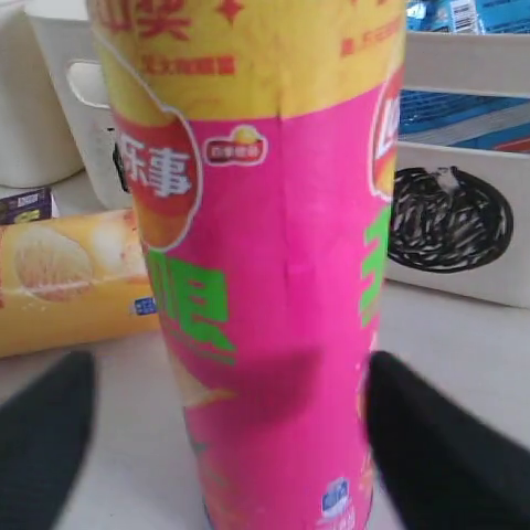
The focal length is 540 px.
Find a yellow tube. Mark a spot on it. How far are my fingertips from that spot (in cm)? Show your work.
Where the fingertips would meet: at (234, 386), depth ≈ 12.0 cm
Yellow tube: at (8, 292), depth ≈ 26.2 cm
Ahead = object depth - fingertip depth = 26.2 - 12.0 = 14.2 cm
Right of the fingertips ≈ -10.9 cm
Down from the fingertips ≈ -0.8 cm
Straight-line distance = sqrt(ahead^2 + right^2 + down^2) = sqrt(14.2^2 + (-10.9)^2 + (-0.8)^2) = 17.9 cm
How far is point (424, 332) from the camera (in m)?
0.278
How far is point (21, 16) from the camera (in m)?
0.373
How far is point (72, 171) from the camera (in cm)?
45.5
